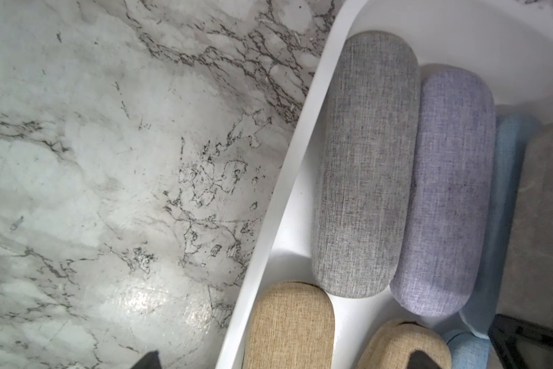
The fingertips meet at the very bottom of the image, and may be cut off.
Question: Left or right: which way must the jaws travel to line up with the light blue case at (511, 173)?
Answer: right

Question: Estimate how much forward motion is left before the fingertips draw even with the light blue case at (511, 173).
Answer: 0.118m

